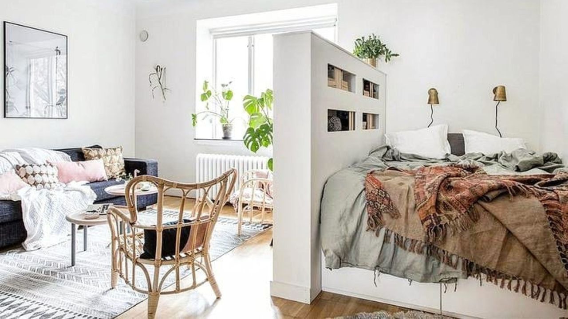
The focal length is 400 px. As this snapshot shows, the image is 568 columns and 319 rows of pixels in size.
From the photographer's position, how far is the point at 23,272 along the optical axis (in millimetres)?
2799

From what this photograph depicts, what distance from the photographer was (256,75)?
5.56 meters

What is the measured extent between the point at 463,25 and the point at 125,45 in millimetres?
4473

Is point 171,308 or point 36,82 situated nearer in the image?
point 171,308

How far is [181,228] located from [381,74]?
9.52 feet

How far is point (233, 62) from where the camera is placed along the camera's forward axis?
5.73m

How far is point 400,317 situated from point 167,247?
1315mm

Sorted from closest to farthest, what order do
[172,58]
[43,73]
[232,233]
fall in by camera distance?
[232,233] → [43,73] → [172,58]

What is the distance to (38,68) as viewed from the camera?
4594 millimetres

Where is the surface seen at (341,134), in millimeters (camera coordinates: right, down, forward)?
(408, -181, 2844)

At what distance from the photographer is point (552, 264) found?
1839 mm

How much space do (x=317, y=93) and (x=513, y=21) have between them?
9.27 ft

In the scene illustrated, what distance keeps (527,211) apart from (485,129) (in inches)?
97.9

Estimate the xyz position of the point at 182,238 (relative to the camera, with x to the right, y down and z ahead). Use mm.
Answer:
(-574, 444, 2258)

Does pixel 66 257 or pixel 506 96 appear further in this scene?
pixel 506 96

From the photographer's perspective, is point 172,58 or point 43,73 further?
point 172,58

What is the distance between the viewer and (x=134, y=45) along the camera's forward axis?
5.94 metres

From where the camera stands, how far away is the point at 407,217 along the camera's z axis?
2.12m

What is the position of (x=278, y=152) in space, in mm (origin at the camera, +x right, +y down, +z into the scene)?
(-33, -41, 2393)

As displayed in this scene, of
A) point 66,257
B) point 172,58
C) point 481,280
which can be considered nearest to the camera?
point 481,280

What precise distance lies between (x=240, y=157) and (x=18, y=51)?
8.93 feet

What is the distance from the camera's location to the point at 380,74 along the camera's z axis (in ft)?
13.9

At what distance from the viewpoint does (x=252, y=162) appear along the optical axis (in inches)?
199
